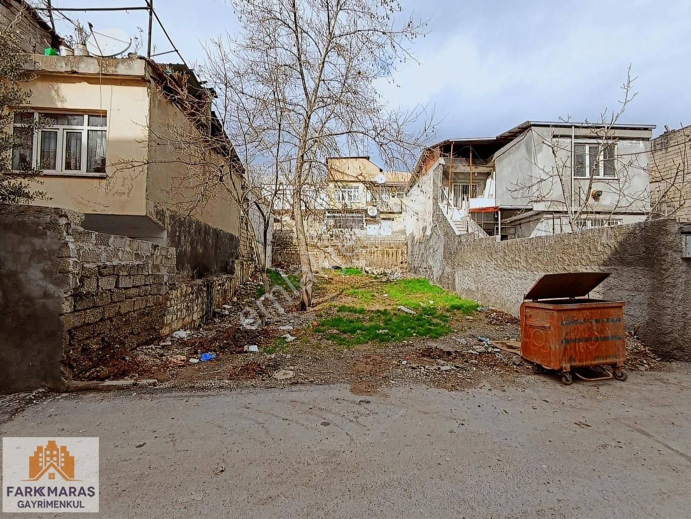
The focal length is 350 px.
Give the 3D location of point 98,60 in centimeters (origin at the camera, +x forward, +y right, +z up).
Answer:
(719, -500, 404)

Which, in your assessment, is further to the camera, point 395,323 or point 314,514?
point 395,323

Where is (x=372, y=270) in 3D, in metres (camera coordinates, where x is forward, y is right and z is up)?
(21.27, 1.64, -0.67)

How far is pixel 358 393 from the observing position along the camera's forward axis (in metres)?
4.29

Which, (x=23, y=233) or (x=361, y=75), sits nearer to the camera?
(x=23, y=233)

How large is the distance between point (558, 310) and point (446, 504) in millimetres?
2964

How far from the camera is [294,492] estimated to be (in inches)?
96.8

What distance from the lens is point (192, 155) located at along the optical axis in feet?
28.9

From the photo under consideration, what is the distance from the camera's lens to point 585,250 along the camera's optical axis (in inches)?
262

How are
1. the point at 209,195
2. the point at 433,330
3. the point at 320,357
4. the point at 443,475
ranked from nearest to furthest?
the point at 443,475 < the point at 320,357 < the point at 433,330 < the point at 209,195

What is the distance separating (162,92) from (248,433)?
298 inches

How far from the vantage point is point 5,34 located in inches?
222

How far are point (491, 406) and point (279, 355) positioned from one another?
3344mm

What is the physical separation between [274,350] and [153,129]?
17.7 ft

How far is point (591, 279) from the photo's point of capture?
195 inches

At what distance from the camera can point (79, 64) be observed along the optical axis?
717 cm

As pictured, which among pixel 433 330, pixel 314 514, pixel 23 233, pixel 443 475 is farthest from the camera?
pixel 433 330

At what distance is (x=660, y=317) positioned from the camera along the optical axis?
215 inches

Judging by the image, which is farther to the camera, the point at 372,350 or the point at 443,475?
the point at 372,350

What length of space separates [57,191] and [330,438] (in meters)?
7.64

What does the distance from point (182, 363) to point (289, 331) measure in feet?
8.03

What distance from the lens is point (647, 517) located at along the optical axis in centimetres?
225

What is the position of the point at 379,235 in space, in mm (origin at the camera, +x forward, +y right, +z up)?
(22350, 2140, 1487)
